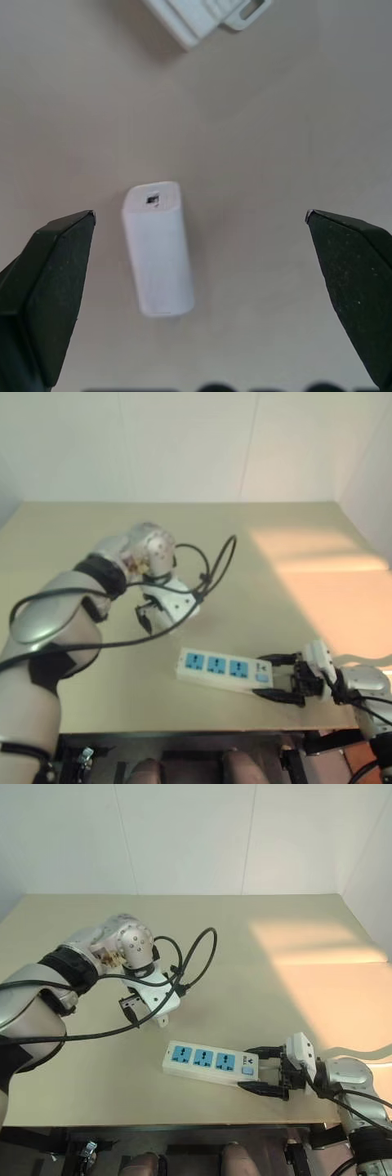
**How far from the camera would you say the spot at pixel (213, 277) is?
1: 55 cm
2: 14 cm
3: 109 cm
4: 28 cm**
2

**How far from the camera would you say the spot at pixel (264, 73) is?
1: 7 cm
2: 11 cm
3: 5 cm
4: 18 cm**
2

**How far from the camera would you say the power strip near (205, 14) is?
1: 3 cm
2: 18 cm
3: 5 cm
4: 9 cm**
4

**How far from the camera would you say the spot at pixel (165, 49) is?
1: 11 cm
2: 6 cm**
1

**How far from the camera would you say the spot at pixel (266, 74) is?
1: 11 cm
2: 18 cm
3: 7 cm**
1

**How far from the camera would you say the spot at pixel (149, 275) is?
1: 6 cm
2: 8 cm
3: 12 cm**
3

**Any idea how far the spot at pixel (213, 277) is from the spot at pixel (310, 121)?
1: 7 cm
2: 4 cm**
1

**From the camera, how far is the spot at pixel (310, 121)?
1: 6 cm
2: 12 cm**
2

